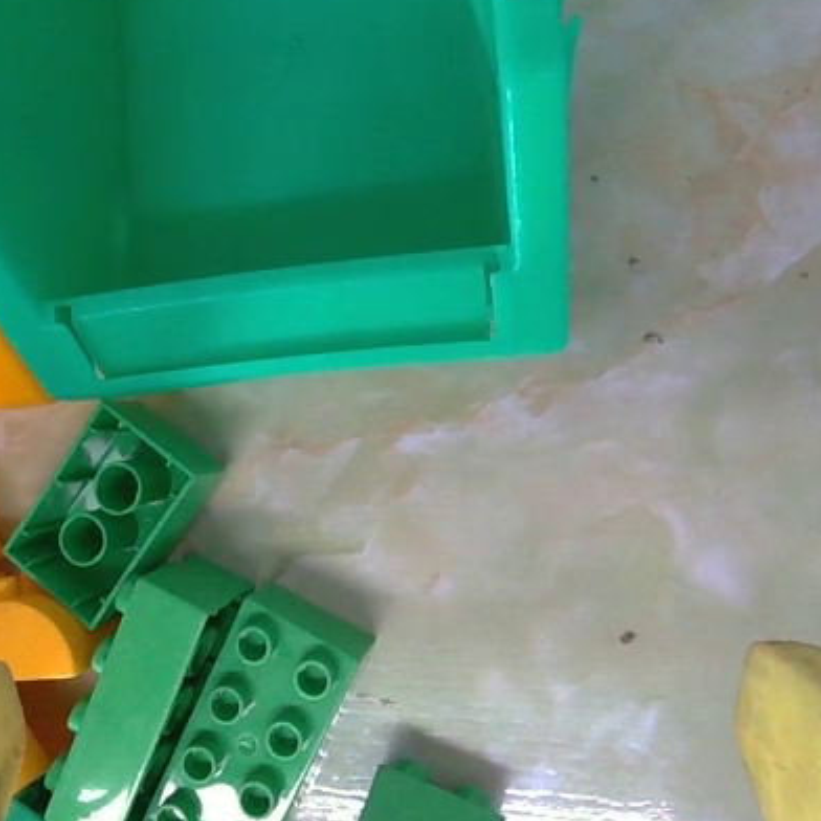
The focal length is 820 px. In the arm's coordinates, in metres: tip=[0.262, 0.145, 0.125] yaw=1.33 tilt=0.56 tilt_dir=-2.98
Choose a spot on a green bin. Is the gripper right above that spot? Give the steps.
Green bin: at (524, 141)
Going straight down, the gripper lands at: (484, 551)
Error right in the image ≈ 0.017 m
Error up in the image ≈ 0.077 m
Image right, in the arm's axes = (cos(yaw), sin(yaw)) = (cos(1.33), sin(1.33)) = (0.238, 0.971)
Image up, in the arm's axes = (-sin(yaw), cos(yaw)) = (-0.971, 0.238)
Move = error right × image right + error up × image up = 0.017 × (0.238, 0.971) + 0.077 × (-0.971, 0.238) = (-0.071, 0.035) m
Target = tip + move = (0.262, 0.145) + (-0.071, 0.035) = (0.191, 0.180) m
Distance to move = √((-0.071)² + 0.035²) = 0.079 m
Lined up (within 0.02 m)? 0.079 ≥ 0.02, so no
